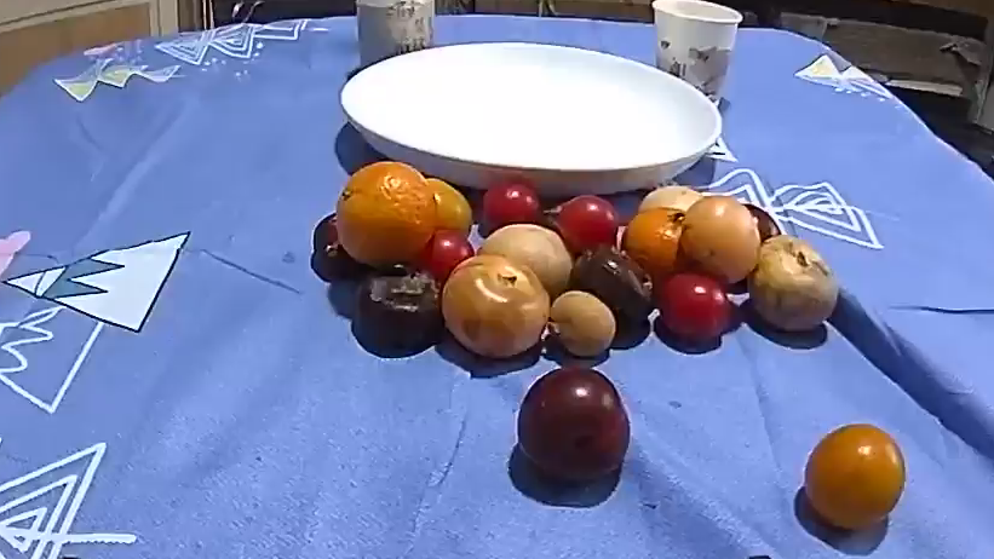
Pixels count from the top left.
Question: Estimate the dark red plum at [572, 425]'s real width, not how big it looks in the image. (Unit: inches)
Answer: 1.6 inches

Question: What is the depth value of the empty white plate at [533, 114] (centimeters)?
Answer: 51.7 centimeters

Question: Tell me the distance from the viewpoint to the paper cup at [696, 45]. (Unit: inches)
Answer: 20.0 inches

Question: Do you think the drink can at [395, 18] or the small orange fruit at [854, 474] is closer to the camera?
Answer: the small orange fruit

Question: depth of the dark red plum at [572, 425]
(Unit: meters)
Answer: 0.250 meters

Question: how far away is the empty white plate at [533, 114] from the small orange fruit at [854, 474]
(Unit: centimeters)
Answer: 36.8 centimeters

